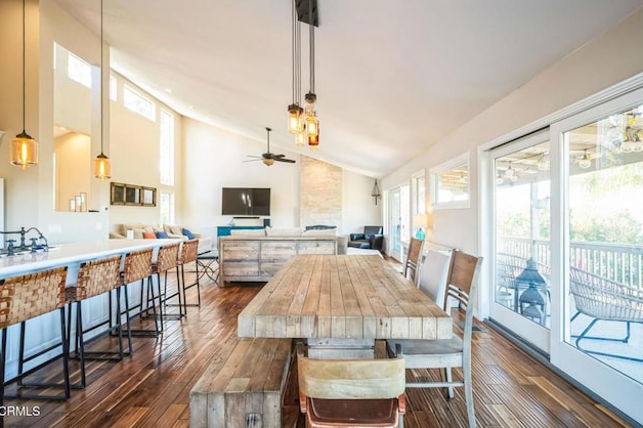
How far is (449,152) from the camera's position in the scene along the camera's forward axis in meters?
4.26

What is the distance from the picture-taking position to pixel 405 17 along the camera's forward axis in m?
2.12

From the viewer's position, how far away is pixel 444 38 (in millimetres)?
2200

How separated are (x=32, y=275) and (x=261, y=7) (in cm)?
265

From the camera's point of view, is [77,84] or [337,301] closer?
[337,301]

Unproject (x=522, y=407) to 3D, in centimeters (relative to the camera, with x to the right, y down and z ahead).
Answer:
(129, 123, 191)

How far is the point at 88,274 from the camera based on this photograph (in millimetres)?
2228

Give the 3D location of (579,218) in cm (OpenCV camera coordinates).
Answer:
(188, 3, 217)

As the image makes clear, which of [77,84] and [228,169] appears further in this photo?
[228,169]

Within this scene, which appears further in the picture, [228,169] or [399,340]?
[228,169]

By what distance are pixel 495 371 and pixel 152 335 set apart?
322 centimetres

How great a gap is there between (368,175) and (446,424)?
9.30 metres

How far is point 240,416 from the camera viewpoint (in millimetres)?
1443

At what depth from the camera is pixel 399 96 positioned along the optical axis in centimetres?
338

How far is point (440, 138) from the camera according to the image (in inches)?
179

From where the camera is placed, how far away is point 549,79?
231 cm

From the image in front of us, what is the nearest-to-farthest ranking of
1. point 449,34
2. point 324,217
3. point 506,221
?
point 449,34 < point 506,221 < point 324,217

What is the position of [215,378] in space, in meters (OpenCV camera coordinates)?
(-0.55, 0.85, 1.55)

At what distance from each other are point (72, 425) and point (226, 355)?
100 cm

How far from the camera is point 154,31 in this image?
396cm

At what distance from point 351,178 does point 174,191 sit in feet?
20.5

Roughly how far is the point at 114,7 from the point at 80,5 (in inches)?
24.7

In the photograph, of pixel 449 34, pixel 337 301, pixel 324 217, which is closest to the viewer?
pixel 337 301
